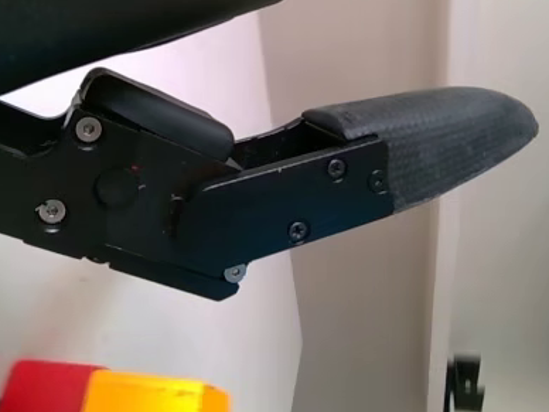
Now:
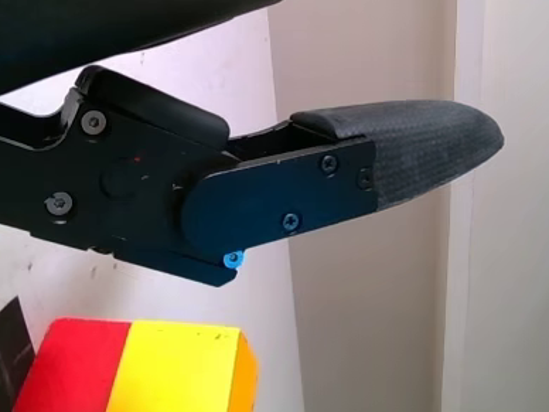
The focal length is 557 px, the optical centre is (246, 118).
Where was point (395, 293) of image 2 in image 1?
[389, 217]
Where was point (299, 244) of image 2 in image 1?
hidden
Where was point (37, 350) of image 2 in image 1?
out of view
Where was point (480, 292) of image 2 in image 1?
[472, 212]
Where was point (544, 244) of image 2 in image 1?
[537, 165]
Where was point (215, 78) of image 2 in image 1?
[188, 43]
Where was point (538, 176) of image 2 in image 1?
[534, 100]
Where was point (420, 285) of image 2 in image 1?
[414, 208]
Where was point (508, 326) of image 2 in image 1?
[499, 241]
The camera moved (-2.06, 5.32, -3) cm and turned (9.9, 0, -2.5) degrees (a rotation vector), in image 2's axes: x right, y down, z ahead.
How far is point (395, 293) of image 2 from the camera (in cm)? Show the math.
Same point in image 1: (389, 217)
Lens distortion: small
With the camera's turn undone = (389, 217) rotated by (-9.9, 0, 2.5) degrees = (389, 327)
Disparity in y = 327 - 293 = 34 px
Pixels from centre = 327 - 118 = 209 px
Depth = (focal length * move down - pixels from centre * move ahead) / disparity = (557 * 5.32 - 209 * (-3)) / 34 = (2963.24 - (-627)) / 34 = 3590.24 / 34 = 105.6 cm
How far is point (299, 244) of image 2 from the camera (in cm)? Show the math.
Same point in image 1: hidden, so can't triangulate
Depth by eye ~ 105.4 cm
